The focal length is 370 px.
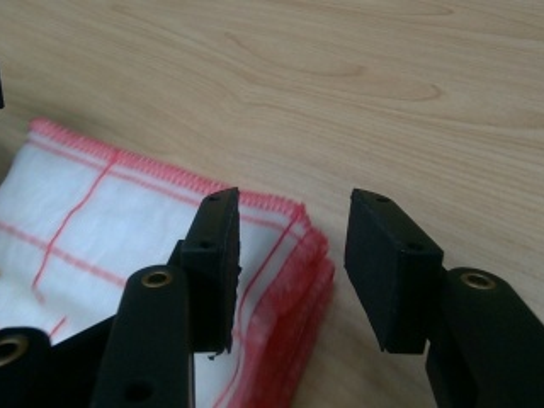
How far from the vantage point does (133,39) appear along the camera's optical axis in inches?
10.12

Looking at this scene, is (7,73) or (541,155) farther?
(7,73)

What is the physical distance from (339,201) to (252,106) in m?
0.076

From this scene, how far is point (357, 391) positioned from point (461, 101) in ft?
0.455

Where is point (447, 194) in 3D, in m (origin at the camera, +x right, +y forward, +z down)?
(0.073, 0.156, -0.004)

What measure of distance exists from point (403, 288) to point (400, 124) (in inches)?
4.77

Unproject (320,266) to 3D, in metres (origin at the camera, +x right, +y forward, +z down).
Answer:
(0.018, 0.142, 0.024)

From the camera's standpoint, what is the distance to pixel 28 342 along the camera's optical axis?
0.056 meters

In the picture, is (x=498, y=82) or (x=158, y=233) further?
(x=498, y=82)

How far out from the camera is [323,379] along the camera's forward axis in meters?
0.128

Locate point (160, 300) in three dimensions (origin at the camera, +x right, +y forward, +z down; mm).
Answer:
(-19, 63, 17)

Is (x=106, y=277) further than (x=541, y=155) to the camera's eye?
No

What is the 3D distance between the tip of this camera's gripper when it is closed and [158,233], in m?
0.039

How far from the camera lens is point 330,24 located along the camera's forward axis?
0.739 ft

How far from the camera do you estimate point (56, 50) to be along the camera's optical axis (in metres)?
0.269

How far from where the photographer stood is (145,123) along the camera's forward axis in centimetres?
21.0

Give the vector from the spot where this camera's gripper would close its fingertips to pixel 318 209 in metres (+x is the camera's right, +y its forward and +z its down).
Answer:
(0.016, 0.050, -0.006)

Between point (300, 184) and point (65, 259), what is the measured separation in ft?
0.332

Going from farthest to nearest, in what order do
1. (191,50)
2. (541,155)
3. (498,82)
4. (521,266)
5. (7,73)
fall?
1. (7,73)
2. (191,50)
3. (498,82)
4. (541,155)
5. (521,266)

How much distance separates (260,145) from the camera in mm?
186

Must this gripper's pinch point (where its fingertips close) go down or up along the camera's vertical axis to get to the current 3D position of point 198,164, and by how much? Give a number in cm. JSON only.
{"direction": "up", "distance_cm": 2.9}

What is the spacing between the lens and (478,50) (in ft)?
0.635

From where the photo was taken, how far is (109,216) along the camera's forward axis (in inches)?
4.87

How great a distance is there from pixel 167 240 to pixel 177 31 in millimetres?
194

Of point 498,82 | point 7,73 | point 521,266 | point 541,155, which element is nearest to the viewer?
point 521,266

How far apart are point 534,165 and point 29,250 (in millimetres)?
211

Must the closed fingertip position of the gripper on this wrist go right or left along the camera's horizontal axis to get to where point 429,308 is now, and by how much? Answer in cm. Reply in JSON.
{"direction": "right", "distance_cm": 2.8}
